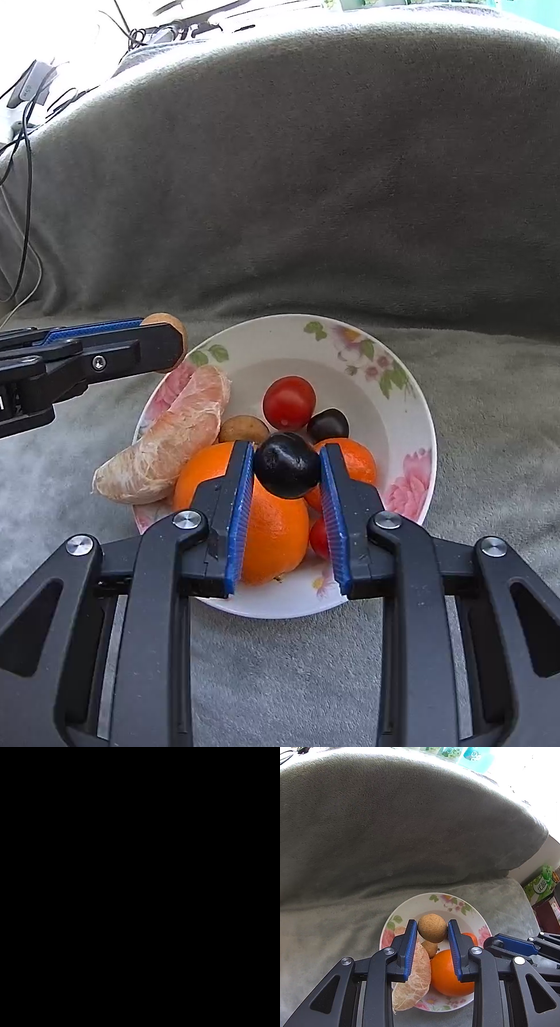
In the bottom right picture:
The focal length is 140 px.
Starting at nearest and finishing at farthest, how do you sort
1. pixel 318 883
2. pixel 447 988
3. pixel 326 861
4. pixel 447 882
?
1. pixel 447 988
2. pixel 326 861
3. pixel 318 883
4. pixel 447 882

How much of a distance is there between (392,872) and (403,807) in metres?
0.108

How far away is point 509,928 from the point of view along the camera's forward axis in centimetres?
26.7

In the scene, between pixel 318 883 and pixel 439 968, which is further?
pixel 318 883

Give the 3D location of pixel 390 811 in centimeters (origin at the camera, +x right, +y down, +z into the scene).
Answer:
(-3.1, -7.7, 13.0)

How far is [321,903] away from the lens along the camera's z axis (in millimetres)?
196

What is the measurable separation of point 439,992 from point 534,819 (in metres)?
0.354

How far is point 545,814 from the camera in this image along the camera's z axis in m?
1.053

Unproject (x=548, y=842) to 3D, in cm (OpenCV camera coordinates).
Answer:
(48.6, -17.2, 36.5)

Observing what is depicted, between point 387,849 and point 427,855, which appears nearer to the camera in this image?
point 387,849

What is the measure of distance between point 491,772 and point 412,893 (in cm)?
119.7

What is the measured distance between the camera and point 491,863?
0.282 m

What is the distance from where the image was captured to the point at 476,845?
0.219 meters

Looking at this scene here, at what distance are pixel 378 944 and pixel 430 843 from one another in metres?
0.158

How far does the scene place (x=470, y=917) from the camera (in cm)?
22.5

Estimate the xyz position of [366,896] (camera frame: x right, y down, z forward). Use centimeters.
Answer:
(-9.0, 1.7, 22.9)

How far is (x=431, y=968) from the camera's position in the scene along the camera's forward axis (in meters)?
0.150

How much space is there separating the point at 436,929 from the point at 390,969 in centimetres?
5.4

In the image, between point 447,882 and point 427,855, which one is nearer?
point 427,855

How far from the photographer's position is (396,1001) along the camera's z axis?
0.115 metres

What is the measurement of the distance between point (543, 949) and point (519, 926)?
0.199 meters

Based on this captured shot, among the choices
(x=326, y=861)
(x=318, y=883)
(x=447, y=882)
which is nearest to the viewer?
(x=326, y=861)

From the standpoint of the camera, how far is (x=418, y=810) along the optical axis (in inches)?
5.45
